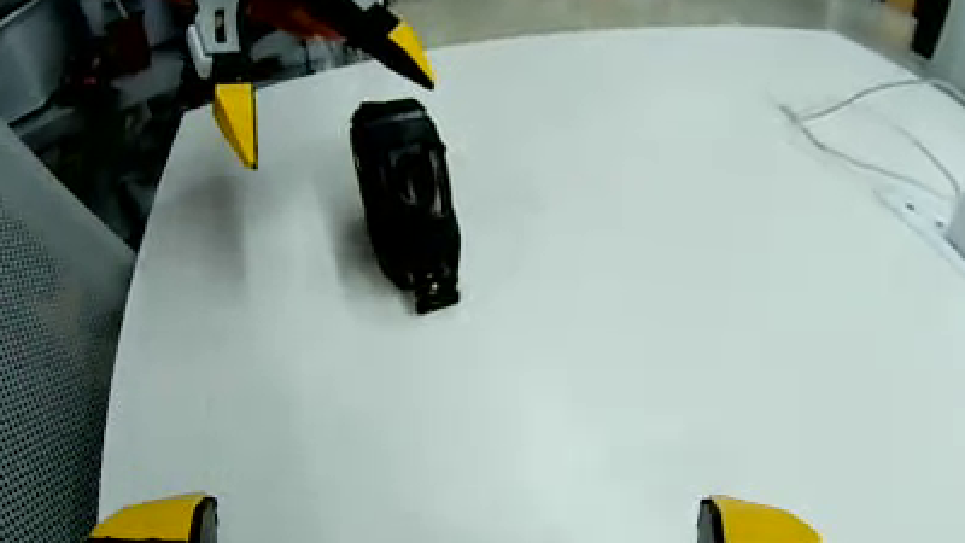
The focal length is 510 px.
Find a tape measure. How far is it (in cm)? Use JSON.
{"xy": [408, 199], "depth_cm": 25.8}
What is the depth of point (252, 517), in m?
0.175
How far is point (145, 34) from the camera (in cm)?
97.8
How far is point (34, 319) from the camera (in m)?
0.235
